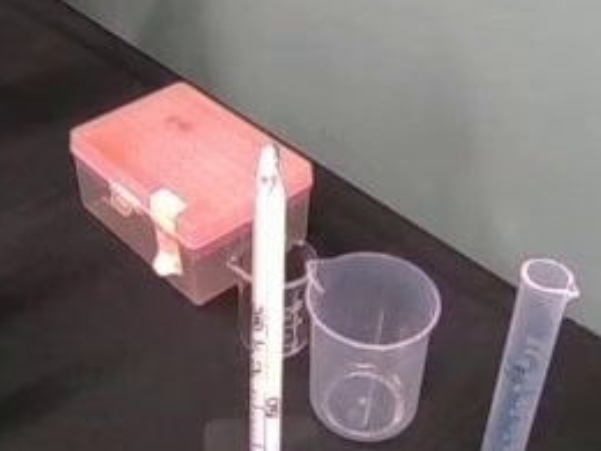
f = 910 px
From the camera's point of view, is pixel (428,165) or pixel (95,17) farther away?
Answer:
pixel (95,17)
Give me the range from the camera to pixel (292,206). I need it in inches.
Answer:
18.9 inches
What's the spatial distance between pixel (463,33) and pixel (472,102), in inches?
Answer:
2.6 inches
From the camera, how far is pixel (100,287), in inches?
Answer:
19.2 inches
